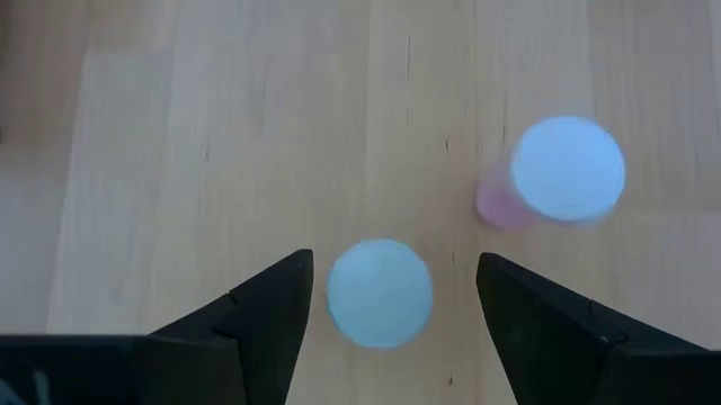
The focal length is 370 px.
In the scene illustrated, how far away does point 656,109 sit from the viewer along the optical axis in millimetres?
145

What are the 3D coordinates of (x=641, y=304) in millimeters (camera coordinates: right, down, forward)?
(106, 38, 137)

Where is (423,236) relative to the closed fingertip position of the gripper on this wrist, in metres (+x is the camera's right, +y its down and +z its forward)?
(0.014, -0.006, 0.039)

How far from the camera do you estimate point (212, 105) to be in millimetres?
166

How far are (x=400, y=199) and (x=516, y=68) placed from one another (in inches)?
2.93

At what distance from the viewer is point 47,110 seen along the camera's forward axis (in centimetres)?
17.4

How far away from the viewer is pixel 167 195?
16.2 centimetres

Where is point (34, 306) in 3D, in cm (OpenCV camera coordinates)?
(-14.8, 4.5, 16.2)

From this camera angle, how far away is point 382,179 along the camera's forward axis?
0.153 metres

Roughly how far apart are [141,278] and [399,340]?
0.424 feet

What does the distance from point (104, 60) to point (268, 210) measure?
113mm

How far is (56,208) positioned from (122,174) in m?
0.035

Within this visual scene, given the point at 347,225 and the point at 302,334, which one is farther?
the point at 347,225

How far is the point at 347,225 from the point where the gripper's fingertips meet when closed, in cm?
4.7

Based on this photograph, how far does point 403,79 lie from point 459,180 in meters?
0.050

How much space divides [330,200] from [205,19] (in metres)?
0.107

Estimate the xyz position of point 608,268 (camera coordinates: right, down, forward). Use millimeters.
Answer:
(95, 24, 140)

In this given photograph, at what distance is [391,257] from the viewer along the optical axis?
0.088 m

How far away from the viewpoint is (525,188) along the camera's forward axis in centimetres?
8.7

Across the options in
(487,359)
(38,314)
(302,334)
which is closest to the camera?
(302,334)

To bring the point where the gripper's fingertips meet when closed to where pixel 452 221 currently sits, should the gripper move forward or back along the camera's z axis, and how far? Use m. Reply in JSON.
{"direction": "forward", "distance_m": 0.039}

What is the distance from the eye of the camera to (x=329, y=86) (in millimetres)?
161

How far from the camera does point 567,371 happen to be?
0.215 feet

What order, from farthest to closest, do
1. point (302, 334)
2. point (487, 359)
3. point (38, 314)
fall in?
1. point (38, 314)
2. point (487, 359)
3. point (302, 334)

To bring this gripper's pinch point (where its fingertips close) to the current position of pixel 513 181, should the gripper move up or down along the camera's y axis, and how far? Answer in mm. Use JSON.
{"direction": "up", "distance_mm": 25}

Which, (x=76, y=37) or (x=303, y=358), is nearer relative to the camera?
(x=303, y=358)
